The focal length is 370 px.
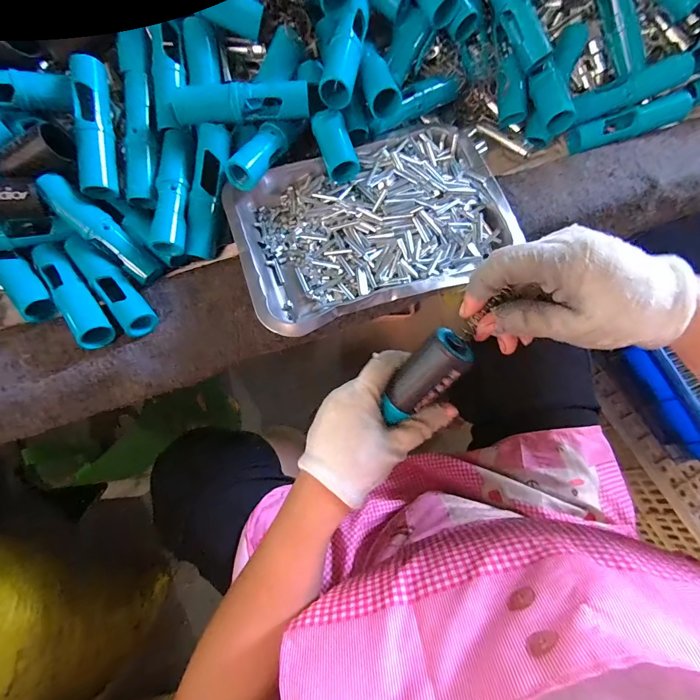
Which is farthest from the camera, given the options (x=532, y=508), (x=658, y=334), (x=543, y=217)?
(x=532, y=508)

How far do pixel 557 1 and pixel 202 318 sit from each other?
53.3 cm

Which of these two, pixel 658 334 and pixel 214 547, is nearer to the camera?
pixel 658 334

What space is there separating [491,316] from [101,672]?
0.853 m

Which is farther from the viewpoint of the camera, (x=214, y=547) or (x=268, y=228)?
(x=214, y=547)

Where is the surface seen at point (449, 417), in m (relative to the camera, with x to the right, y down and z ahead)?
(0.072, 0.049, 0.267)

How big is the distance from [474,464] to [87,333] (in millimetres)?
452

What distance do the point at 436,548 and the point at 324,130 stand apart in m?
0.370

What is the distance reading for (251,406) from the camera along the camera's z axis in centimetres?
95.2

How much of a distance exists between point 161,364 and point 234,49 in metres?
0.325

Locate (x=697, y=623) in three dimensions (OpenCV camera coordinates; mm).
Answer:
(175, 137, 186)

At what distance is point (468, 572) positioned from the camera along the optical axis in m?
0.235

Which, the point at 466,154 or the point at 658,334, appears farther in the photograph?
the point at 466,154

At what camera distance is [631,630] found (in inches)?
6.88

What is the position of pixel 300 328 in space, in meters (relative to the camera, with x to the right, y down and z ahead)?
(-0.042, -0.018, 0.317)

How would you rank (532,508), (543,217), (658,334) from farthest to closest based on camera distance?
1. (532,508)
2. (543,217)
3. (658,334)

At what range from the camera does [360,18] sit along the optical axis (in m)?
0.354

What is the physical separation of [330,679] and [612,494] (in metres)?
0.401

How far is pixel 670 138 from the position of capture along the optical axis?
0.412m

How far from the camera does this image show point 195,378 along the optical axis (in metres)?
0.364

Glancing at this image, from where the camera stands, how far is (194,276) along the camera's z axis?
367 mm

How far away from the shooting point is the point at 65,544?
617 millimetres

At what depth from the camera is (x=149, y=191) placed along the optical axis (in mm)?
350
